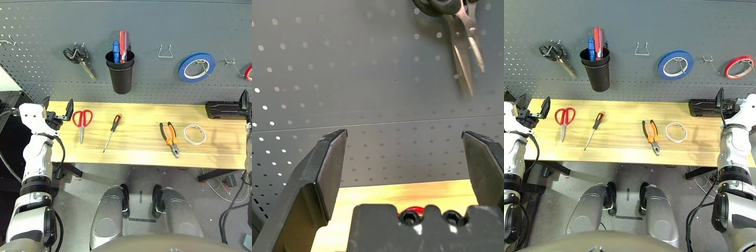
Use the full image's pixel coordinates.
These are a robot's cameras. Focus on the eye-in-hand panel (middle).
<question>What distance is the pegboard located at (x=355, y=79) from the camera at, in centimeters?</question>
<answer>23.8 cm</answer>
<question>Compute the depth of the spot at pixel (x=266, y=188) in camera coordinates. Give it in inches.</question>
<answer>13.4 in</answer>
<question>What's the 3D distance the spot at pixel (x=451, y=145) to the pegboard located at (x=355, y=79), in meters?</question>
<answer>0.161 m</answer>
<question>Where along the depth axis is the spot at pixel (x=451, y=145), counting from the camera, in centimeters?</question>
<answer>28.8 cm</answer>
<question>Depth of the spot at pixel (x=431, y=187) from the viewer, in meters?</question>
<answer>0.325 m</answer>
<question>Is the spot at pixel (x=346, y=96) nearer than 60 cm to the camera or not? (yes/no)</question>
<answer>yes</answer>
